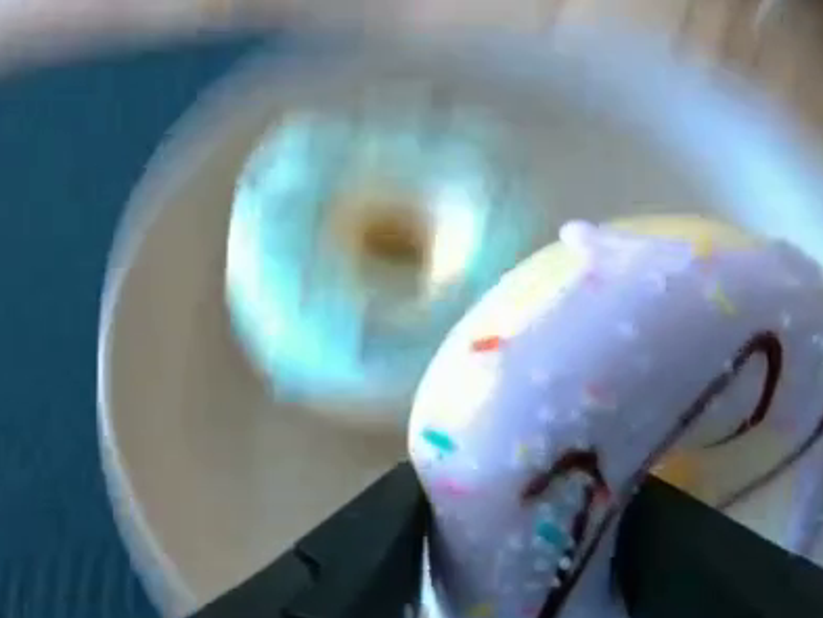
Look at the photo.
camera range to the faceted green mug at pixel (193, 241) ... Not found
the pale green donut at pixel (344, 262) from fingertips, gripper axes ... Left by 4 centimetres; up by 3 centimetres; forward by 6 centimetres
